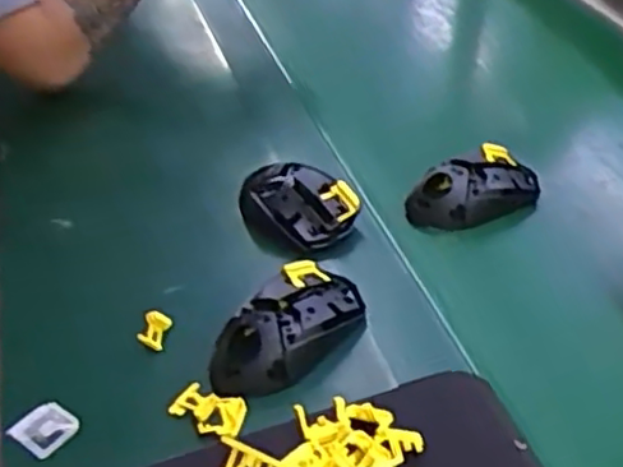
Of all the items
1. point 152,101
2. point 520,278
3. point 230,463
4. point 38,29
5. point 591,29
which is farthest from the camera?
point 591,29

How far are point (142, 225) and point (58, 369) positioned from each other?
17.5cm

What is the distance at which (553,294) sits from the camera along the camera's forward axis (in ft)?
2.35

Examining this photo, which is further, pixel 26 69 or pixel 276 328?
pixel 26 69

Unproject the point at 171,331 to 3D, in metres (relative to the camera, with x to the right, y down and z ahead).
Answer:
(-0.099, 0.069, 0.581)

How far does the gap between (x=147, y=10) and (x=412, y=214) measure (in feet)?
1.79

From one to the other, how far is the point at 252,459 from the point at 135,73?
57.9 centimetres

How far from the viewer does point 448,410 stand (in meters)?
0.50

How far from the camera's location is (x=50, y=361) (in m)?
0.56

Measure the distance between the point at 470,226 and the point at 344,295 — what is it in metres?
0.15

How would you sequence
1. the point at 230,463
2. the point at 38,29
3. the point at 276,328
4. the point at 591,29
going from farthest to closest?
the point at 591,29 > the point at 38,29 > the point at 276,328 > the point at 230,463

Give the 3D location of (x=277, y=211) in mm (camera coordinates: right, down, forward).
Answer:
(-27, -18, 644)

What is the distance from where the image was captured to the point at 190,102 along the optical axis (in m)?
0.87

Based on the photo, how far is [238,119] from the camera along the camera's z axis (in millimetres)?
822

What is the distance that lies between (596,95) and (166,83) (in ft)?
2.38

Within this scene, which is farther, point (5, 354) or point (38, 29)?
point (38, 29)

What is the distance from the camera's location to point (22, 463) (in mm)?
510

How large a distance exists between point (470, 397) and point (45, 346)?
0.964 feet

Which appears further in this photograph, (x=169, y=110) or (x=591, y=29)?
(x=591, y=29)

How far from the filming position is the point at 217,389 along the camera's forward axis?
1.748ft

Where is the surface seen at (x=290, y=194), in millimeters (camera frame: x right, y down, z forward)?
(-17, -31, 654)

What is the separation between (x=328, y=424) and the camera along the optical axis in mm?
492

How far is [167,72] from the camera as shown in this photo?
3.054 ft
